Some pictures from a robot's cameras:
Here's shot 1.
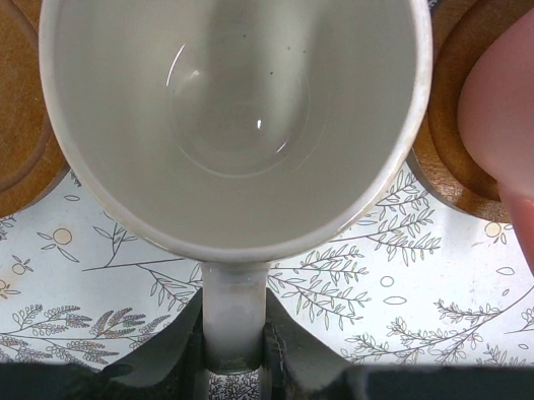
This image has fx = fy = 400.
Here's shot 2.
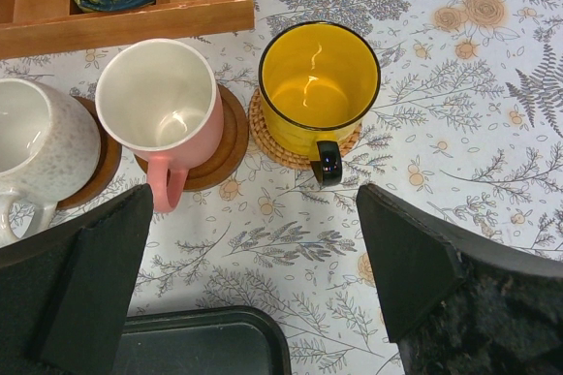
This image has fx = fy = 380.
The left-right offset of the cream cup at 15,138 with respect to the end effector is 20.9 cm left.
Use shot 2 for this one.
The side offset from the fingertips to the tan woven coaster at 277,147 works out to 2.0 cm right.
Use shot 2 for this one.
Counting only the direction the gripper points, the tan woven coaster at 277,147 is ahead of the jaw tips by 14.3 cm.
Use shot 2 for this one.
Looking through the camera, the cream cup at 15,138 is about 32.7 cm away.
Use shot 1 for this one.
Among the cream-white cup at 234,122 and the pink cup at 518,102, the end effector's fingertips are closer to the cream-white cup.
